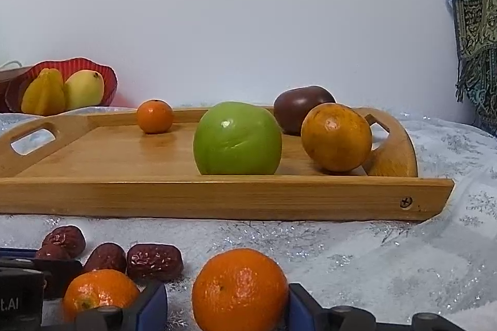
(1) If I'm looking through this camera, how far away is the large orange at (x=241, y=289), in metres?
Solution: 0.141 metres or so.
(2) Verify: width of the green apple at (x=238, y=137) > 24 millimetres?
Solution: yes
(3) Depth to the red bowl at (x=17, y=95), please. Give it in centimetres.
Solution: The camera is 63.9 centimetres from the red bowl at (x=17, y=95).
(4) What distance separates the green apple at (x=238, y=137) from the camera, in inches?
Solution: About 9.1 inches from the camera.
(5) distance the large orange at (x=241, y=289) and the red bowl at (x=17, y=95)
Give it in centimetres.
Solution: It's about 67.5 centimetres.
